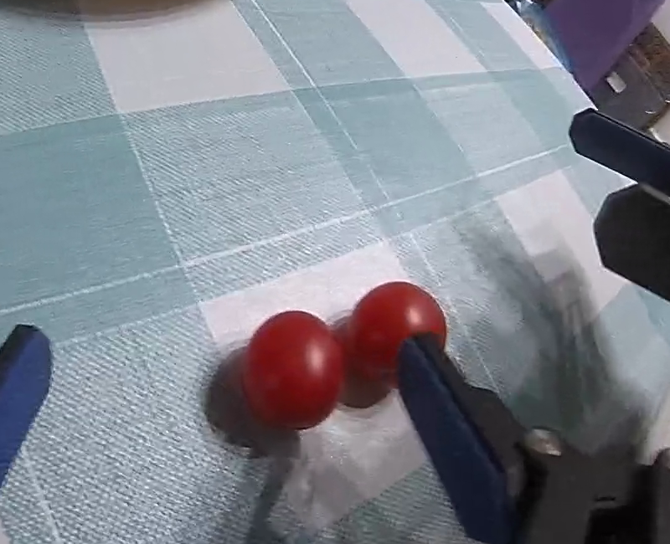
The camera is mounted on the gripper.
### Is the camera more than 30 centimetres away from point (172, 47)? (yes/no)
No

### Give me the direct distance from point (578, 331) to point (270, 428). Reply in plain English.
The Euclidean distance from point (578, 331) to point (270, 428) measures 17.7 centimetres.

### Distance of point (385, 54) from camera < 13 centimetres? (yes/no)
No

### Note to self: check how much farther point (307, 169) is from the camera than point (270, 428). Reply in plain English.
Depth-wise, point (307, 169) exceeds point (270, 428) by 5.6 centimetres.

